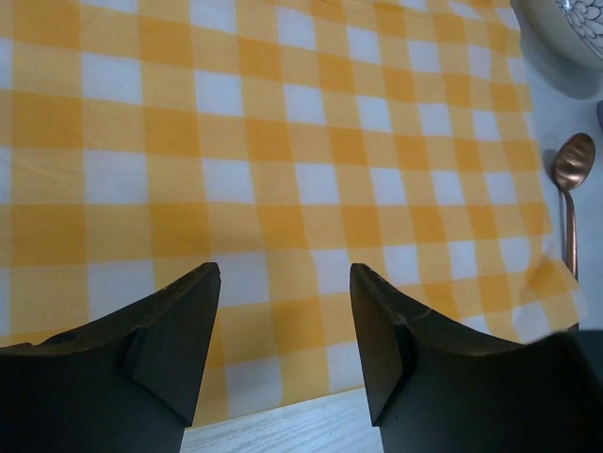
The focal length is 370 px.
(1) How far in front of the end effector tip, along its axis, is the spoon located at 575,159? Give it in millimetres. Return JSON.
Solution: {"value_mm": 177}
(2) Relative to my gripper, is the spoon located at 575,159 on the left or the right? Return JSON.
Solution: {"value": "right"}
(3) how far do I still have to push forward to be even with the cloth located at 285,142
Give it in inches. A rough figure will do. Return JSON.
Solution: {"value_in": 3}
